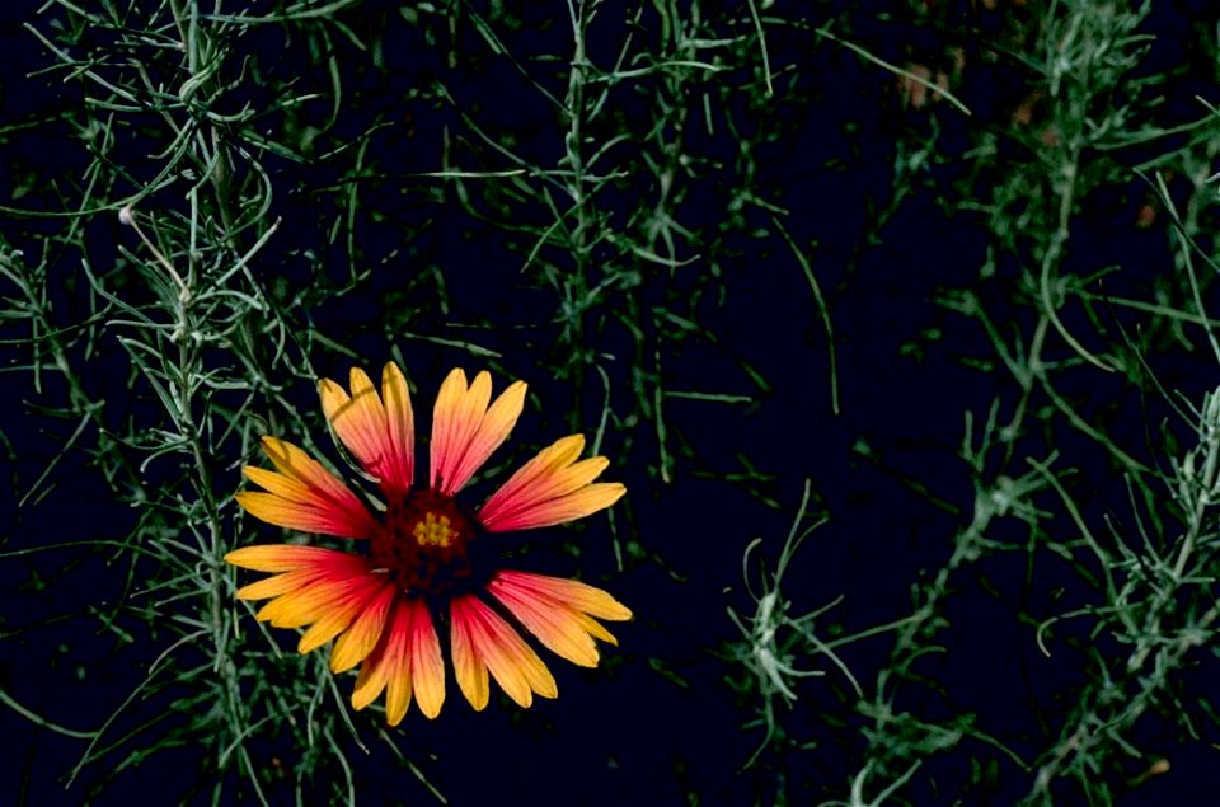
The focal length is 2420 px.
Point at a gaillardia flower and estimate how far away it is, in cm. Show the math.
Pixel: (427, 549)
Endpoints: (244, 469), (610, 637)
Apparent span = √((610 - 244)² + (637 - 469)²) = 403 px
Real span ≈ 5.7 cm
Distance from the camera = focal length × real span / apparent span = 2420 × 5.7 / 403 = 34.2 cm
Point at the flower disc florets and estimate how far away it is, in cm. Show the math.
Pixel: (425, 543)
Endpoints: (403, 496), (449, 590)
Apparent span = √((449 - 403)² + (590 - 496)²) = 105 px
Real span ≈ 1.5 cm
Distance from the camera = focal length × real span / apparent span = 2420 × 1.5 / 105 = 34.6 cm
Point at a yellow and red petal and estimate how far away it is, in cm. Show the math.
Pixel: (550, 489)
Endpoints: (479, 517), (608, 464)
Apparent span = √((608 - 479)² + (517 - 464)²) = 139 px
Real span ≈ 2.0 cm
Distance from the camera = focal length × real span / apparent span = 2420 × 2.0 / 139 = 34.8 cm
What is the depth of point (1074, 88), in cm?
35.1
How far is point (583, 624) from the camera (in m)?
0.33
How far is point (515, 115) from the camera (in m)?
0.37
